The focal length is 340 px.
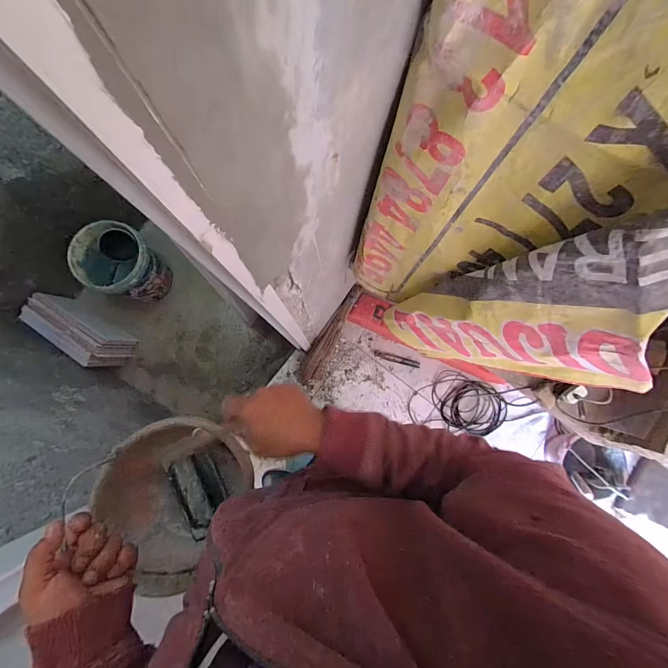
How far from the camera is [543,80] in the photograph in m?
0.365

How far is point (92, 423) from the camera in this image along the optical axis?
1164 mm

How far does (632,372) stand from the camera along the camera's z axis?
0.613 m

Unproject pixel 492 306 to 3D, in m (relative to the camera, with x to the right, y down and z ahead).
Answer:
(0.306, -0.052, 0.648)

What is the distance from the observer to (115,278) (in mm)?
1518

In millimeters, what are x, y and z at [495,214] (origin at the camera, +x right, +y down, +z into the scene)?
(259, -191, 537)

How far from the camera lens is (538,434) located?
1557mm

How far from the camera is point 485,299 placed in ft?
2.096

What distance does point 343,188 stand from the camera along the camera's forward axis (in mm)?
580

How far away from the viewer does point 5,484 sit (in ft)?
2.462

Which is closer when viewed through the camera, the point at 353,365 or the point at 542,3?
the point at 542,3

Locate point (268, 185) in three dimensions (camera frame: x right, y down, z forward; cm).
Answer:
(-7.3, -16.6, 37.6)

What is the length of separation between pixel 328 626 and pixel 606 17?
1.773 ft

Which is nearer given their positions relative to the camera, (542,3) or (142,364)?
(542,3)

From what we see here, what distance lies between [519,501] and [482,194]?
1.487ft

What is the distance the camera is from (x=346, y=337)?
5.427ft

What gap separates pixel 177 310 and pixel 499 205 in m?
1.667

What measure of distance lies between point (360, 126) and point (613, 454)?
5.718 feet

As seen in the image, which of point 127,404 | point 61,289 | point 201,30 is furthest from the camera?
point 61,289

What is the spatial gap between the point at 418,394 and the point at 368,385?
0.812ft

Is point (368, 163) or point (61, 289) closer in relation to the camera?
point (368, 163)

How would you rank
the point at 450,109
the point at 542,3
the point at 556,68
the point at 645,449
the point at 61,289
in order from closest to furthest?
1. the point at 542,3
2. the point at 556,68
3. the point at 450,109
4. the point at 645,449
5. the point at 61,289

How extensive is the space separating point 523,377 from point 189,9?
103.7cm
